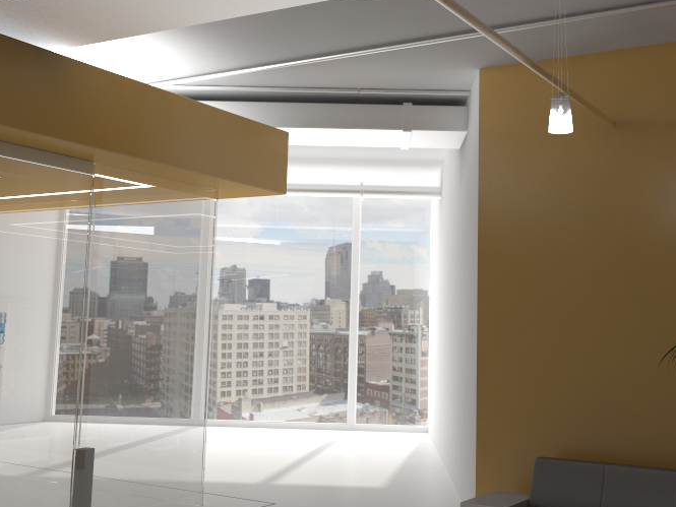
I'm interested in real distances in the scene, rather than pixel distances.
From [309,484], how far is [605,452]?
4025 millimetres

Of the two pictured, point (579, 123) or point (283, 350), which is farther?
point (283, 350)

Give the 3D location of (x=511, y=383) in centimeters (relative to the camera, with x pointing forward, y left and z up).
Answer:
(860, -165, -123)

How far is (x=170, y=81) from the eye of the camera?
9.83 m

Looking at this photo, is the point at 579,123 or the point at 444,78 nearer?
the point at 579,123

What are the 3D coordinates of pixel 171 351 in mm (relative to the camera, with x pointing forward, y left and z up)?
(9058, 1655, -965)

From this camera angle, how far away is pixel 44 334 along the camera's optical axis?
7.77 m

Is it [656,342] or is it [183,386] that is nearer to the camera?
[656,342]

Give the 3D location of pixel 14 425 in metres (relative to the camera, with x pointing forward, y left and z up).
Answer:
(7.51, 2.64, -1.40)

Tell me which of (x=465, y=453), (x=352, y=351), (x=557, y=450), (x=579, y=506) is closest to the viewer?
(x=579, y=506)

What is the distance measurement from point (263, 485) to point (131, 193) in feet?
13.3

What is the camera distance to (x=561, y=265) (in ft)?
27.7

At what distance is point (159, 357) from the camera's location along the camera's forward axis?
8908mm

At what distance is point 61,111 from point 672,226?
17.4 ft

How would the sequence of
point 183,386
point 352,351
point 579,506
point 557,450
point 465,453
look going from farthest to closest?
point 352,351, point 465,453, point 183,386, point 557,450, point 579,506

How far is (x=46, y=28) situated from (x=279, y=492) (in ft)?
19.1

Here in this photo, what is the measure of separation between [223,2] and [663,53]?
4.24 metres

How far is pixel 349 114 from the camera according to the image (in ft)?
33.7

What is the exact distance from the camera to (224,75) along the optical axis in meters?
9.43

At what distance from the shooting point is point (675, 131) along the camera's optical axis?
26.1 ft

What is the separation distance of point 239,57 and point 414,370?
9.22 meters

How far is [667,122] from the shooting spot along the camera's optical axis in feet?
26.3

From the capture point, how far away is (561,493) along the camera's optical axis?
25.5 feet
